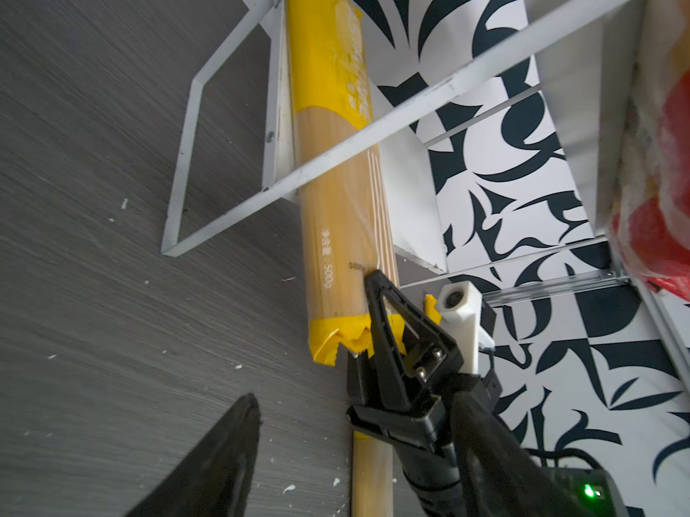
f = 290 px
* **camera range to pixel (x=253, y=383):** 31.3 centimetres
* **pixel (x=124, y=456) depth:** 22.3 centimetres
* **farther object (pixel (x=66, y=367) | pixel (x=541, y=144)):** pixel (x=541, y=144)
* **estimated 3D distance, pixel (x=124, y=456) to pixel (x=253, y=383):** 11.3 centimetres
